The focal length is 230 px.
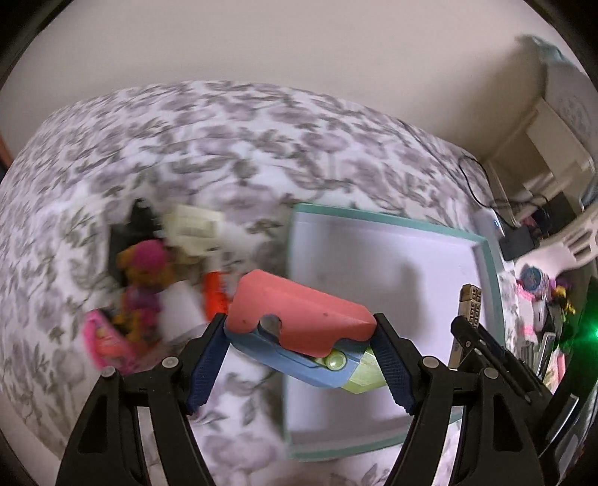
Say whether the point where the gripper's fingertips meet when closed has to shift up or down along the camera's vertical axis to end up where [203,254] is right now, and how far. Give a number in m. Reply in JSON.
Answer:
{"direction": "up", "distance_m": 0.037}

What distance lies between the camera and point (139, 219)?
0.184m

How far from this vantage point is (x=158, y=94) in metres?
0.303

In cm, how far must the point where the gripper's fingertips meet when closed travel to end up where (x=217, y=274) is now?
9.1

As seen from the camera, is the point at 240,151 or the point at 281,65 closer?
the point at 240,151

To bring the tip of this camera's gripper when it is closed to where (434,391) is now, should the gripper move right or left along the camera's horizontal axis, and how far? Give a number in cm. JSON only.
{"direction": "right", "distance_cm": 4.4}

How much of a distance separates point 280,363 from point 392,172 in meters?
0.302

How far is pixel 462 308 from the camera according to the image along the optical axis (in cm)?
16.6

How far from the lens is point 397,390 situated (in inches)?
2.84

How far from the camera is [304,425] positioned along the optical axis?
16.4 centimetres

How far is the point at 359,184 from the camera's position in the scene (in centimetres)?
27.6

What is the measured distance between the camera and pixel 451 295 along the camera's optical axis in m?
0.240

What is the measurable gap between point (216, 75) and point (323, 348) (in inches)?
19.51

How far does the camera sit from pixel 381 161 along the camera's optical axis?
0.305 metres

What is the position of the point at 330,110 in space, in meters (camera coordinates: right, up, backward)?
(0.056, 0.255, -0.338)

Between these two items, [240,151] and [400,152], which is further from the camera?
[400,152]

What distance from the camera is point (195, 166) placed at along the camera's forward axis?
0.806 ft

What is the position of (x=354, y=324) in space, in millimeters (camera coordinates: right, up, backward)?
(26, -31, -101)

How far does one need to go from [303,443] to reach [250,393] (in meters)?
0.069

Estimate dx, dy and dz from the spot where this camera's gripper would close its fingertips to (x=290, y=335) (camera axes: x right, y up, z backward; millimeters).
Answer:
(-3, -1, 31)

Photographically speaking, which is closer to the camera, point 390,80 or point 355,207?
point 355,207

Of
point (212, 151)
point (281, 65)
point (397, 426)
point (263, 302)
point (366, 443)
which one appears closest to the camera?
point (263, 302)

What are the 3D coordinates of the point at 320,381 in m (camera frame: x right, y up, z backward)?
(0.011, -0.060, -0.099)

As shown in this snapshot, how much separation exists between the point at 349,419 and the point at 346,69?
530 mm

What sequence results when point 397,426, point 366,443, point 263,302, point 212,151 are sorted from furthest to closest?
point 212,151 > point 397,426 > point 366,443 > point 263,302

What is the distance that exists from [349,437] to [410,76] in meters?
0.574

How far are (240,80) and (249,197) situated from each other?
0.302 metres
